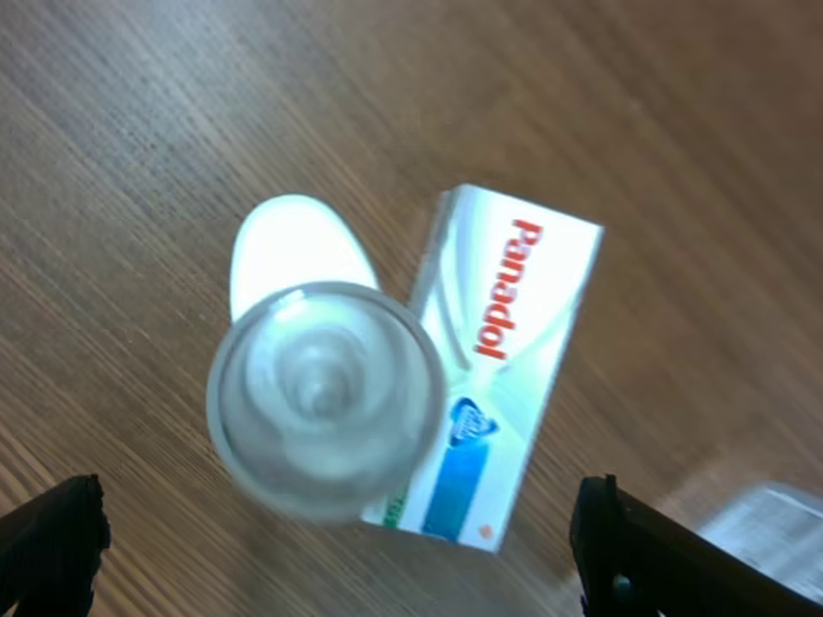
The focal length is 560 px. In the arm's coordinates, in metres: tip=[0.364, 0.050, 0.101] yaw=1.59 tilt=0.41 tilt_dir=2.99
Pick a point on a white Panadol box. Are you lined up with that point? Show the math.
White Panadol box: pixel (510, 254)
Where the gripper would land: (317, 382)
Offset right in the picture ≈ 0.064 m
Offset up in the picture ≈ 0.048 m
Picture right, in the arm's axes = (cos(yaw), sin(yaw)) = (cos(1.59), sin(1.59)) = (-0.019, 1.000)
Picture up, in the arm's axes = (-sin(yaw), cos(yaw)) = (-1.000, -0.019)
Move = offset right × picture right + offset up × picture up = 0.064 × (-0.019, 1.000) + 0.048 × (-1.000, -0.019) = (-0.049, 0.063) m
Goal = tip + move = (0.364, 0.050) + (-0.049, 0.063) = (0.315, 0.113) m
Length of the move = √((-0.049)² + 0.063²) = 0.080 m
Lined up (within 0.02 m)? 0.080 ≥ 0.02, so no
